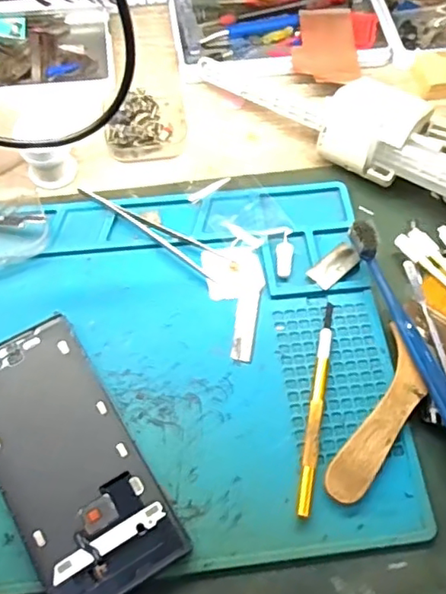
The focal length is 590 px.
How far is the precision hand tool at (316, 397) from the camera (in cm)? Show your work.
Opposite edges: (329, 302), (301, 519)
Real size across the view ≈ 13.3 cm
Apparent size = sqrt((329 - 301)^2 + (519 - 302)^2) = 219 px
Distance from the camera = focal length * real size / apparent size = 590 * 13.3 / 219 = 35.8 cm
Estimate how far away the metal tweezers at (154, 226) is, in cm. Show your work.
Opposite edges: (83, 189), (235, 272)
Real size across the view ≈ 12.2 cm
Apparent size = sqrt((235 - 83)^2 + (272 - 189)^2) = 173 px
Distance from the camera = focal length * real size / apparent size = 590 * 12.2 / 173 = 41.6 cm
